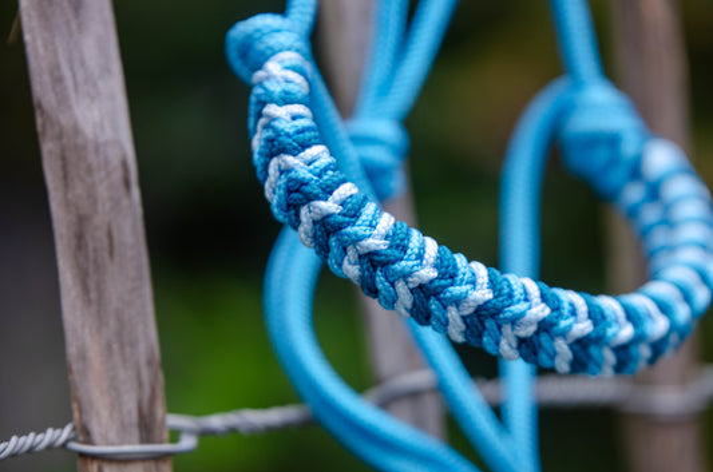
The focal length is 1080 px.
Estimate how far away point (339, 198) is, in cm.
15.0
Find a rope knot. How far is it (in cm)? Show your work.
Position in the image: (602, 138)
Edges: (598, 84), (607, 198)
Size in pixels = √((607 - 598)² + (198 - 84)²) = 114 px
Physical size ≈ 2.3 cm
Distance from the camera = focal length · physical size / size in pixels = 1080 · 2.3 / 114 = 21.8 cm
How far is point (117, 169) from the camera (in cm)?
16.5
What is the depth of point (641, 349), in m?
0.171
